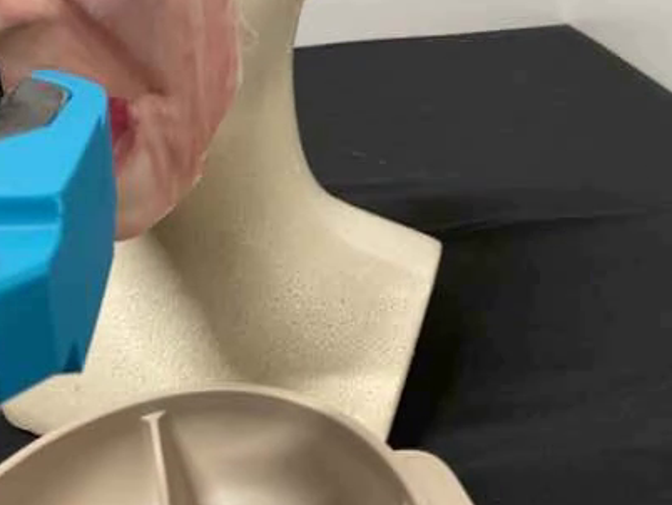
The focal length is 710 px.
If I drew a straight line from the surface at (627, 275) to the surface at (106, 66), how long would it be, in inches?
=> Approximately 13.2in.
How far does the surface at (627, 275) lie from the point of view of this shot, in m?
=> Estimated at 0.436m.
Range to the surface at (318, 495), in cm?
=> It's 29.0cm away.
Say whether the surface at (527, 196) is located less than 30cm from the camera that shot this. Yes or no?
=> No.
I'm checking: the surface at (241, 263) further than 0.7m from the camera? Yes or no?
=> No.
